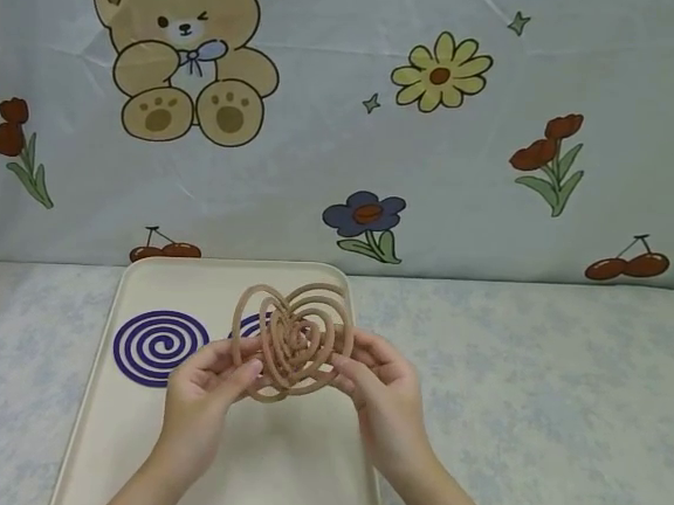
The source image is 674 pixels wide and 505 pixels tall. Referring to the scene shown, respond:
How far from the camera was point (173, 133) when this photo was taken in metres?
0.59

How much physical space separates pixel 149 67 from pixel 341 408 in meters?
0.44

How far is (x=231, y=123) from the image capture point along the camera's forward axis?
0.59m

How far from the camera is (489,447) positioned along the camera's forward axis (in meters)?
0.60

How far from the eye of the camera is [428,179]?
0.66 meters

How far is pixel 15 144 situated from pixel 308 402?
47.8 cm

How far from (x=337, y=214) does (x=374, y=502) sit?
0.36 meters

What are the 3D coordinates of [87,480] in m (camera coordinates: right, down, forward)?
(-0.237, 0.243, 0.489)

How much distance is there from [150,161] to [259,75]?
0.556 feet

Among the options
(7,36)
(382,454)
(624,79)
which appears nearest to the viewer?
(382,454)

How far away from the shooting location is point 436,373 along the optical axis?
0.67 metres

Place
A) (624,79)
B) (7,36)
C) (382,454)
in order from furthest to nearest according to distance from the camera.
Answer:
(624,79) > (7,36) > (382,454)

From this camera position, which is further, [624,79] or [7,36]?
[624,79]

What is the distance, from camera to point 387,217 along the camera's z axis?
70.3 cm

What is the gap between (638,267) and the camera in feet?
2.68

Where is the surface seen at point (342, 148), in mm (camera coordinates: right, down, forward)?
(5, -126, 611)

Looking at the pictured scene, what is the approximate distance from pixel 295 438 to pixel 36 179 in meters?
0.44

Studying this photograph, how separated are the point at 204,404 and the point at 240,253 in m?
0.34

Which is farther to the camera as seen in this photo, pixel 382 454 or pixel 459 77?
pixel 459 77

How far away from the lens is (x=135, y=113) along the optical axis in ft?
1.84

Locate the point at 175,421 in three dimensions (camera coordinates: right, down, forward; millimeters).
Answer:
(-126, 148, 417)

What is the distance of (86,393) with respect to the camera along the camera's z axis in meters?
0.57
